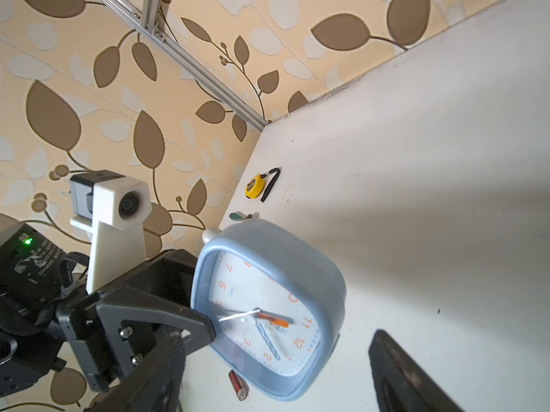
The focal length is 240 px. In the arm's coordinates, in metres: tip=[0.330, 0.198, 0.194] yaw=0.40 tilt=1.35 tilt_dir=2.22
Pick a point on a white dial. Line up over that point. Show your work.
White dial: at (277, 334)
Going straight down, the gripper lands at: (453, 402)
Gap right in the image: about -0.037 m
Gap up in the image: about 0.021 m
Image right, in the arm's axes = (cos(yaw), sin(yaw)) = (cos(0.40), sin(0.40)) = (0.921, 0.389)
Image up, in the arm's axes = (-sin(yaw), cos(yaw)) = (-0.389, 0.921)
Move = gap right * image right + gap up * image up = -0.037 * (0.921, 0.389) + 0.021 * (-0.389, 0.921) = (-0.042, 0.005) m
Target = tip + move = (0.330, 0.198) + (-0.042, 0.005) = (0.288, 0.203) m
Distance to move = sqrt((-0.042)^2 + 0.005^2) = 0.042 m
Lined up to begin with (within 0.02 m)? 0.042 >= 0.02, so no
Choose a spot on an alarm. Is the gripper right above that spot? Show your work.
Alarm: at (270, 290)
Going straight down, the gripper lands at: (453, 402)
Gap right in the image: about -0.022 m
Gap up in the image: about 0.036 m
Image right, in the arm's axes = (cos(yaw), sin(yaw)) = (cos(0.40), sin(0.40)) = (0.921, 0.389)
Image up, in the arm's axes = (-sin(yaw), cos(yaw)) = (-0.389, 0.921)
Move = gap right * image right + gap up * image up = -0.022 * (0.921, 0.389) + 0.036 * (-0.389, 0.921) = (-0.034, 0.025) m
Target = tip + move = (0.330, 0.198) + (-0.034, 0.025) = (0.296, 0.223) m
Distance to move = sqrt((-0.034)^2 + 0.025^2) = 0.042 m
Lined up (within 0.02 m)? 0.042 >= 0.02, so no
